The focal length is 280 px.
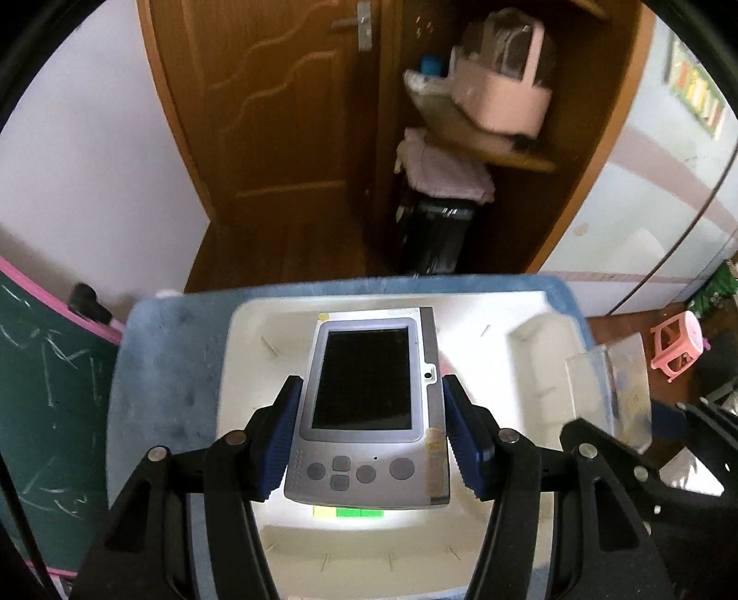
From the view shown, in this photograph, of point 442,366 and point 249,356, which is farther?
point 442,366

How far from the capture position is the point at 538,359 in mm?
259

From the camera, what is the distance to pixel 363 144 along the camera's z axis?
958 mm

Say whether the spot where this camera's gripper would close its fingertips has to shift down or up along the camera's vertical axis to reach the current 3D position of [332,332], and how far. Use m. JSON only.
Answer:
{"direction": "up", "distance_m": 0.024}

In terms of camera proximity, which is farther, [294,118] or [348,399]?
[294,118]

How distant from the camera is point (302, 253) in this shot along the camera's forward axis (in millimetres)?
1177

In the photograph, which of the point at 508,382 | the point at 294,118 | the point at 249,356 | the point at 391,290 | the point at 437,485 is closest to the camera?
the point at 437,485

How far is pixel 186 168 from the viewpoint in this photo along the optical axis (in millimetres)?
910

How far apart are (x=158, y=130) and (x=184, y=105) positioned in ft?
0.44

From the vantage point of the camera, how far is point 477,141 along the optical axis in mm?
474

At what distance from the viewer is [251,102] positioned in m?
0.75

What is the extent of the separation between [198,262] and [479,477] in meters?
1.31

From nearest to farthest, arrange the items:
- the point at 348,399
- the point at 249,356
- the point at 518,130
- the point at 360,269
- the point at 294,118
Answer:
the point at 348,399
the point at 249,356
the point at 518,130
the point at 294,118
the point at 360,269

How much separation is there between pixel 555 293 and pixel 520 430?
7.59 inches

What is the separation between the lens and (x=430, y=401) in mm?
97

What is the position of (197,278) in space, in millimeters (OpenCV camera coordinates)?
(-742, -128, 1056)

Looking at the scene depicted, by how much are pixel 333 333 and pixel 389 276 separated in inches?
40.08

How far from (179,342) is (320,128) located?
927mm

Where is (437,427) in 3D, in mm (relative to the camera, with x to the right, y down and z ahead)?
(23, 41, 89)

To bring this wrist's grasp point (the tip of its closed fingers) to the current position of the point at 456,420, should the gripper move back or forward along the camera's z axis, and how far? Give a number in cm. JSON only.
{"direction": "back", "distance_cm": 4.5}

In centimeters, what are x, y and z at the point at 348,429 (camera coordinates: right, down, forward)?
(-0.8, 4.3, 9.5)

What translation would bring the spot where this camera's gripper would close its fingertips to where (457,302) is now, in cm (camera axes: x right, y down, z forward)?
(7.3, -4.0, 9.9)

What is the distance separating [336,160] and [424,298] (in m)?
1.00

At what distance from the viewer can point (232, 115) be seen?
0.78 metres

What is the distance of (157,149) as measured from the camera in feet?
2.27

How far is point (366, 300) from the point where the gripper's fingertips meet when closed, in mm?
101
